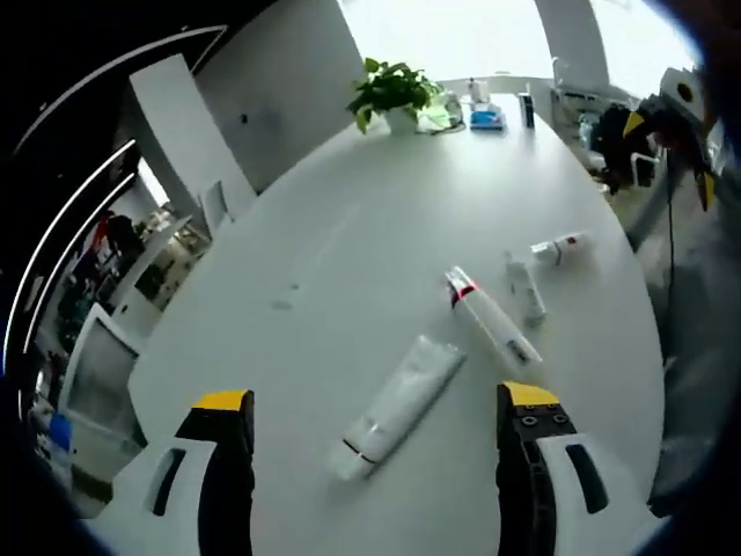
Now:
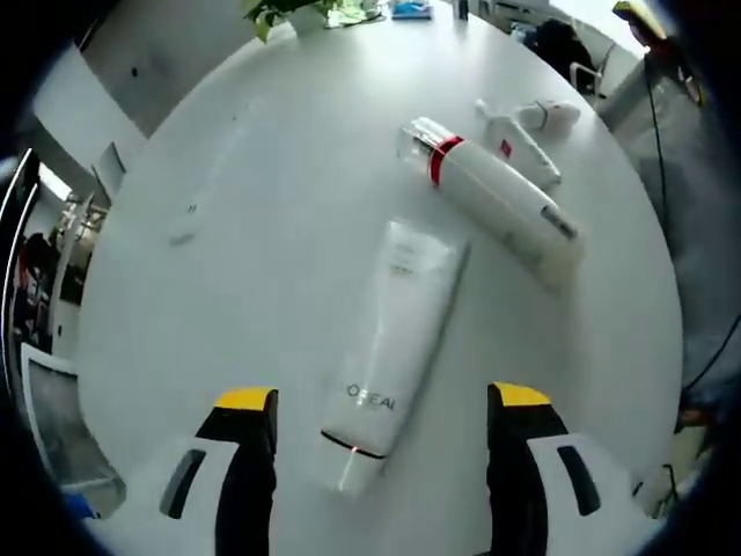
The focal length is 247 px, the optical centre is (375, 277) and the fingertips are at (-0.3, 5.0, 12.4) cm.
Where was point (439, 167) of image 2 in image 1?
[456, 305]
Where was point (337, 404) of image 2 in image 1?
[359, 427]
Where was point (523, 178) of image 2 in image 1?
[506, 318]
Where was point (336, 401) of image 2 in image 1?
[359, 425]
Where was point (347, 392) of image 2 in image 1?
[366, 422]
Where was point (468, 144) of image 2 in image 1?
[477, 291]
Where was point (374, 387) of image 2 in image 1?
[381, 423]
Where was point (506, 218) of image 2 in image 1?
[488, 343]
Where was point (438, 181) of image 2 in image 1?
[455, 313]
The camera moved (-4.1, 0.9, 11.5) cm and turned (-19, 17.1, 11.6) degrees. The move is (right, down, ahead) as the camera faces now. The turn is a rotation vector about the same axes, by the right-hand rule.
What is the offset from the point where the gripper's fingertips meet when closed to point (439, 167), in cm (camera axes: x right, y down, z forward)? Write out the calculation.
Match in image 1: (456, 305)
Lens distortion: small
With the camera's turn undone = (456, 305) rotated by (19, -17.1, -11.6) degrees = (376, 213)
Shift in x = 376 - 439 = -63 px
Pixels from centre = 376 - 375 = 1 px
Depth = (focal length · move right - pixels from centre · move ahead) / shift = (247 · (-4.1) - 1 · 11.5) / (-63) = (-1012.7 - 11.5) / (-63) = -1024.2 / (-63) = 16.3 cm
Right of the camera ≈ 4.7 cm
Down from the camera ≈ -8.0 cm
Offset = (right, down, depth) - fingertips = (4.7, -8.0, 16.3) - (-0.3, 5.0, 12.4) = (5.0, -13.0, 3.9) cm
If I closed now, would that point be between the fingertips? no
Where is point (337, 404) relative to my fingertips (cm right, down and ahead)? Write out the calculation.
Match in image 1: (359, 427)
Lens distortion: too large to triangulate
Depth ≈ 12.9 cm
Right of the camera ≈ -2.2 cm
Down from the camera ≈ 7.4 cm
Offset = (right, down, depth) - fingertips = (-2.2, 7.4, 12.9) - (-0.3, 5.0, 12.4) = (-1.9, 2.4, 0.5) cm
If I closed now, would that point be between the fingertips? no
